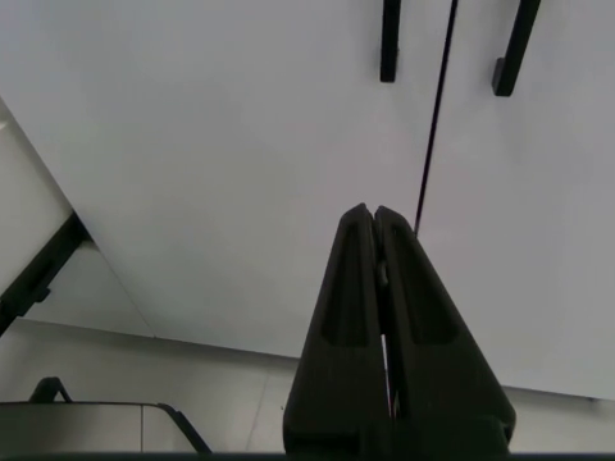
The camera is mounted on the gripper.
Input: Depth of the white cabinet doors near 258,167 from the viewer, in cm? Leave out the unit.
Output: 40.0
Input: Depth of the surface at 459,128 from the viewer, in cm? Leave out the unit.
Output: 33.0
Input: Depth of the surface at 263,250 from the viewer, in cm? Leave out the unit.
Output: 49.0
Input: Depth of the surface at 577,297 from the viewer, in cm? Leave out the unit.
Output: 45.1
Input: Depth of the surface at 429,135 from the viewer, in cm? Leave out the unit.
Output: 33.9
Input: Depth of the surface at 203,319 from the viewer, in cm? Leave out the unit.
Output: 63.1
